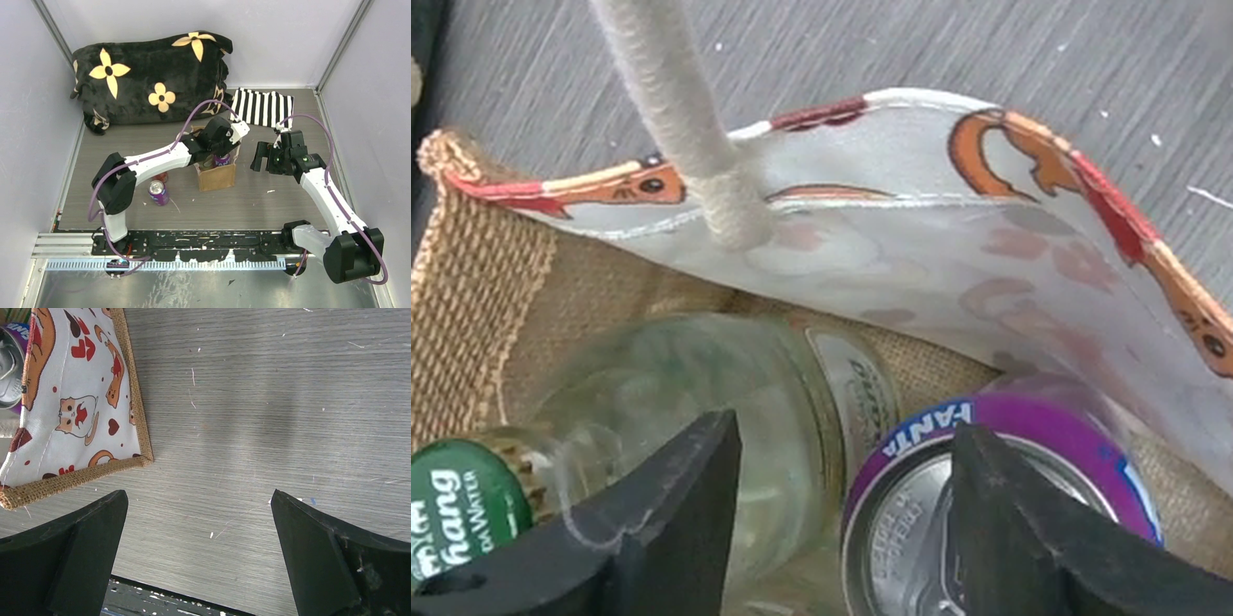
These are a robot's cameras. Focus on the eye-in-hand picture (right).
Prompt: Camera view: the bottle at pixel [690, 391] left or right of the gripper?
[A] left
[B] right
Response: [A] left

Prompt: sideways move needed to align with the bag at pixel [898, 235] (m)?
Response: 0.011m to the right

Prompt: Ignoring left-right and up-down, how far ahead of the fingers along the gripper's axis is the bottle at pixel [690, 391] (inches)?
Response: 0.3in

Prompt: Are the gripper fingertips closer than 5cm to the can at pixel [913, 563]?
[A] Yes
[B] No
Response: [A] Yes

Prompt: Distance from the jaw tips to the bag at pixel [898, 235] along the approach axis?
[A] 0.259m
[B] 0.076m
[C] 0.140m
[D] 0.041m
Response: [D] 0.041m

